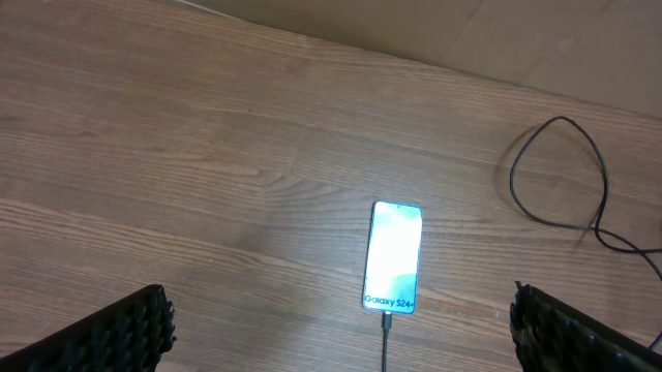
Prompt: Please report the distance between the lens and the spot at [394, 299]. Tell me briefly.
Response: About 479 millimetres.

Prompt: At what distance from the camera does the spot at [336, 141] appear? Tell me briefly.
Response: Close to 536 millimetres.

Prompt: Let me know the depth of the spot at [477, 292]. Answer in a sentence.
Response: The spot at [477, 292] sits about 499 millimetres away.

Prompt: I want to know how far the spot at [162, 209] is from the camera. Tell me briefly.
Response: Depth: 485 millimetres.

Prompt: distance between the spot at [336, 141] and the spot at [50, 38]? Tell me briefly.
Response: Estimated: 487 millimetres.

Prompt: Could you estimate how far the spot at [606, 228] is from the camera? Answer in a sentence.
Response: It's about 544 millimetres away.

Prompt: Is the spot at [300, 280] at less than 600 millimetres from the camera?
Response: Yes

Prompt: Give me the depth of the spot at [50, 38]. Tell me briefly.
Response: Roughly 532 millimetres.

